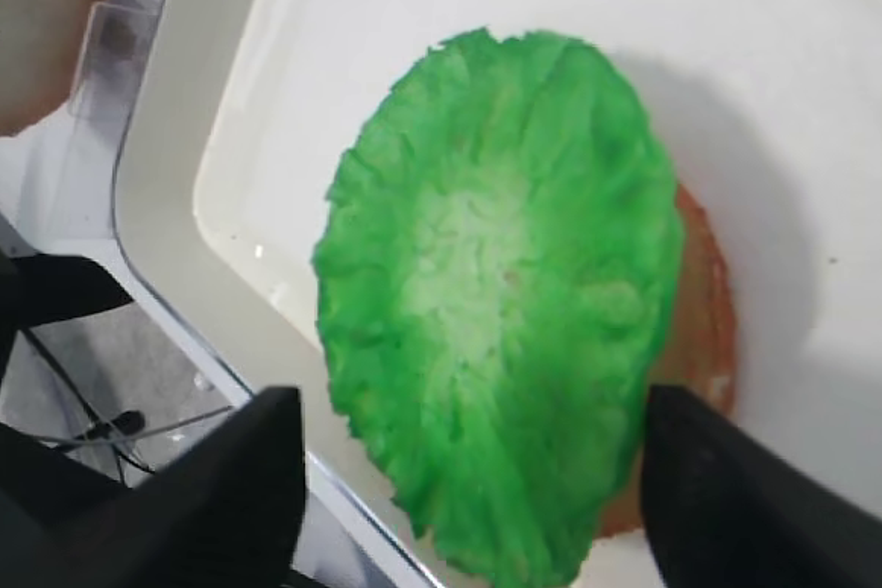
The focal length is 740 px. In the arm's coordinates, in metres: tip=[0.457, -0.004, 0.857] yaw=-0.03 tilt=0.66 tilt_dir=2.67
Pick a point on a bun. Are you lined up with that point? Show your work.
Bun: pixel (714, 322)
Where the gripper would land, going straight down: (500, 421)
Gap right in the picture ~ 0.022 m
Gap up in the picture ~ 0.014 m
Picture right, in the arm's axes = (cos(yaw), sin(yaw)) = (cos(-0.03), sin(-0.03)) = (1.000, -0.030)
Picture up, in the arm's axes = (-sin(yaw), cos(yaw)) = (0.030, 1.000)
Move = gap right * picture right + gap up * picture up = 0.022 * (1.000, -0.030) + 0.014 * (0.030, 1.000) = (0.022, 0.013) m
New position = tip + move = (0.457, -0.004) + (0.022, 0.013) = (0.479, 0.009) m
Length of the move = sqrt(0.022**2 + 0.013**2) = 0.026 m
Lined up (within 0.02 m)? 0.026 >= 0.02, so no
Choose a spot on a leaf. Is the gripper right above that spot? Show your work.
Leaf: pixel (494, 290)
Where the gripper would land, going straight down: (500, 421)
Gap right in the picture ~ -0.002 m
Gap up in the picture ~ 0.023 m
Picture right, in the arm's axes = (cos(yaw), sin(yaw)) = (cos(-0.03), sin(-0.03)) = (1.000, -0.030)
Picture up, in the arm's axes = (-sin(yaw), cos(yaw)) = (0.030, 1.000)
Move = gap right * picture right + gap up * picture up = -0.002 * (1.000, -0.030) + 0.023 * (0.030, 1.000) = (-0.001, 0.023) m
New position = tip + move = (0.457, -0.004) + (-0.001, 0.023) = (0.456, 0.019) m
Length of the move = sqrt((-0.001)**2 + 0.023**2) = 0.023 m
Lined up (within 0.02 m)? 0.023 >= 0.02, so no
